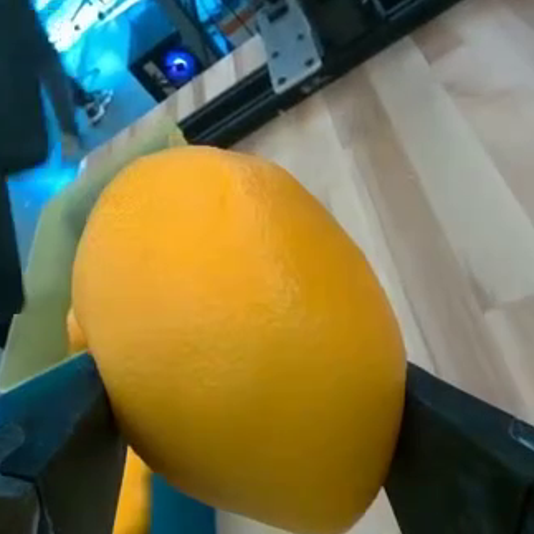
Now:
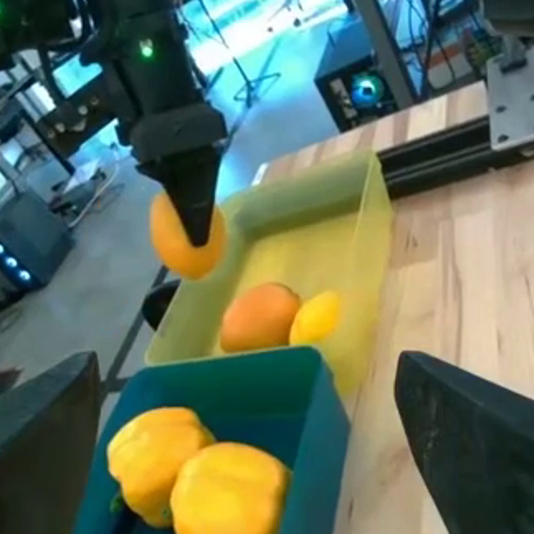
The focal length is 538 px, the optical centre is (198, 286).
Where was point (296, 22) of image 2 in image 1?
[100, 15]
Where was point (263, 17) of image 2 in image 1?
[67, 17]
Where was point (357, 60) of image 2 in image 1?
[162, 40]
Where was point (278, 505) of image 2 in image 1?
[150, 484]
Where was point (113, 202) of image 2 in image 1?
out of view
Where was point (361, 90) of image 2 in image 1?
[174, 67]
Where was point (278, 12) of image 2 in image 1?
[80, 9]
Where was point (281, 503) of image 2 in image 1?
[153, 481]
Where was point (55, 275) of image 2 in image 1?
out of view
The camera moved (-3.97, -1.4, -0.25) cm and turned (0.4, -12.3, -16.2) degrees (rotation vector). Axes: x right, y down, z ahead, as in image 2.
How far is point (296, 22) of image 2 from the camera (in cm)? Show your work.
Match in image 1: (100, 15)
Lens distortion: small
With the camera's turn undone = (100, 15) rotated by (-0.4, 12.3, 16.2) degrees = (294, 20)
Disparity in x = 294 - 296 = -2 px, too small to triangulate
Depth: about 440.7 cm
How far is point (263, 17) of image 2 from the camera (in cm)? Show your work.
Match in image 1: (67, 17)
Lens distortion: small
With the camera's turn undone = (67, 17) rotated by (-0.4, 12.3, 16.2) degrees = (261, 16)
Disparity in x = 261 - 263 = -2 px, too small to triangulate
Depth: about 461.7 cm
